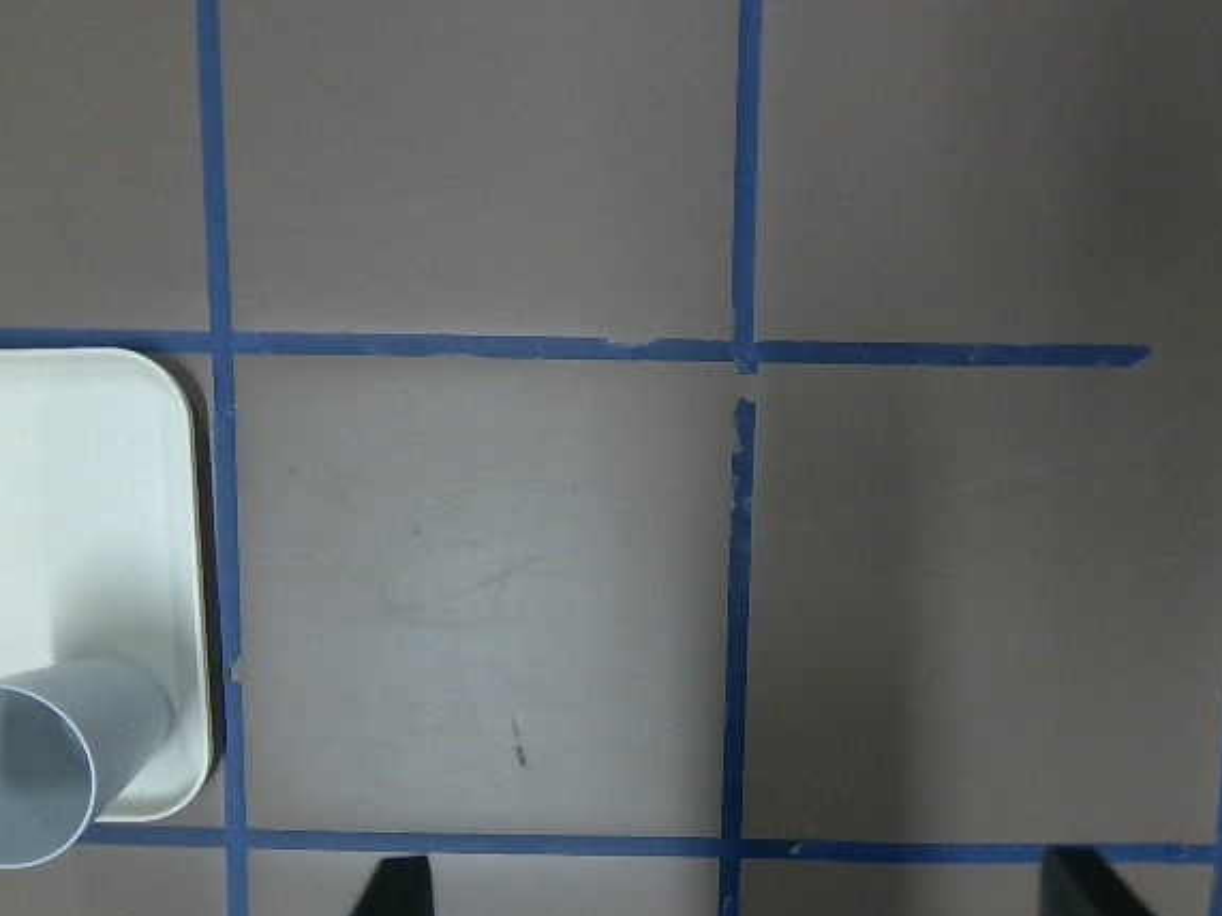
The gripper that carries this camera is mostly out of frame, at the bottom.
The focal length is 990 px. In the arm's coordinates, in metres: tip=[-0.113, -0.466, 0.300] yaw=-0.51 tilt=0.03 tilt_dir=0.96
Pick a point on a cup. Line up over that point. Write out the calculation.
Cup: pixel (46, 765)
Spot straight below the gripper: (683, 587)
Gap right in the picture ≈ -0.295 m
Gap up in the picture ≈ -0.075 m
Picture right, in the arm's axes = (cos(yaw), sin(yaw)) = (cos(-0.51), sin(-0.51)) = (0.873, -0.488)
Picture up, in the arm's axes = (-sin(yaw), cos(yaw)) = (0.488, 0.873)
Move = gap right · picture right + gap up · picture up = -0.295 · (0.873, -0.488) + (-0.075) · (0.488, 0.873) = (-0.294, 0.078) m
Goal = tip + move = (-0.113, -0.466) + (-0.294, 0.078) = (-0.407, -0.388) m
Distance to move = √((-0.294)² + 0.078²) = 0.304 m
Lined up to begin with (within 0.02 m)? 0.304 ≥ 0.02, so no
